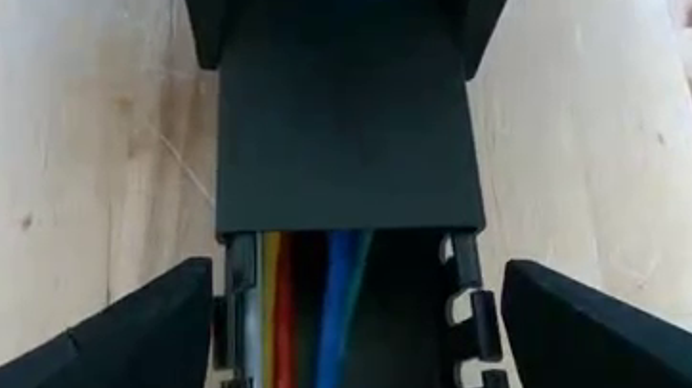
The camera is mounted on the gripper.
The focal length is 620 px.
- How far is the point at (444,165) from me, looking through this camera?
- 123 mm
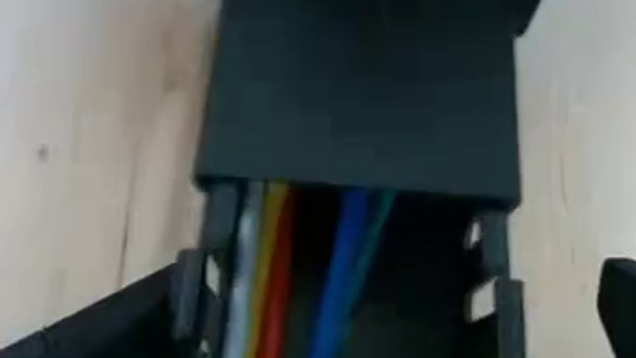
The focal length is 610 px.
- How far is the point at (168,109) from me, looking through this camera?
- 145 mm
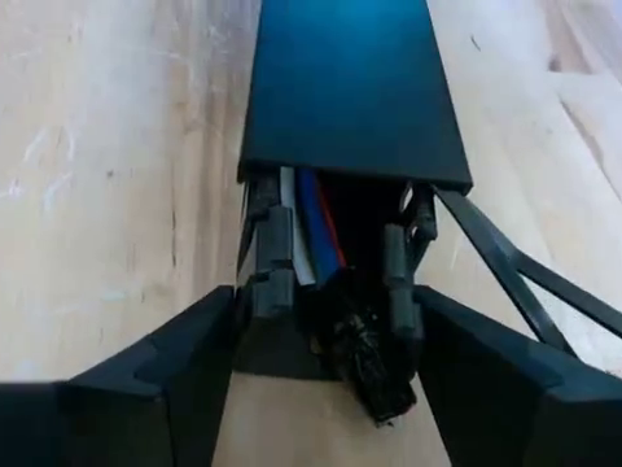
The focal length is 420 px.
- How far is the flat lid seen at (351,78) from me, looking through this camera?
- 115 mm
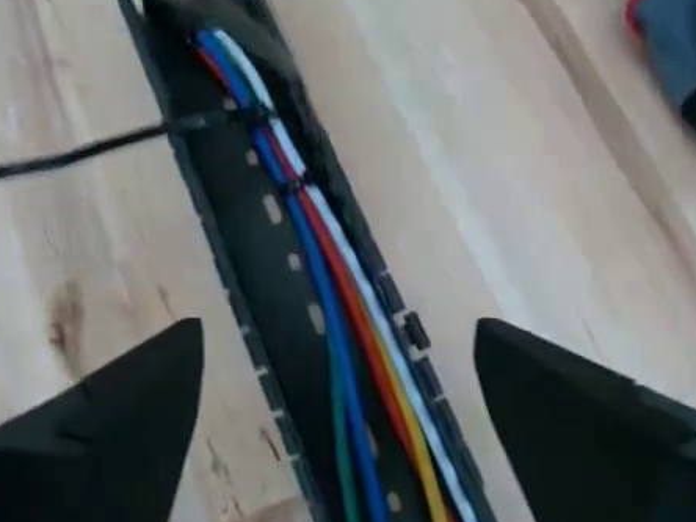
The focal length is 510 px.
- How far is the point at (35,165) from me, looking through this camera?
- 217 mm
